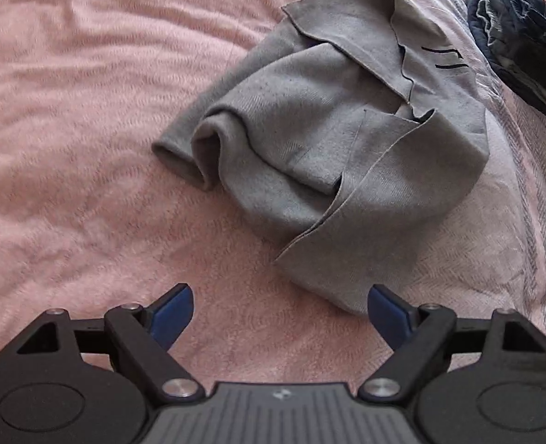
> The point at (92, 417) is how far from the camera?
About 1.9 inches
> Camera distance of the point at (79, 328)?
About 3.3 inches
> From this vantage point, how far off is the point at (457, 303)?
About 11.0 inches
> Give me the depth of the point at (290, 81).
About 11.4 inches
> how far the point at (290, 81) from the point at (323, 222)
About 5.3 inches
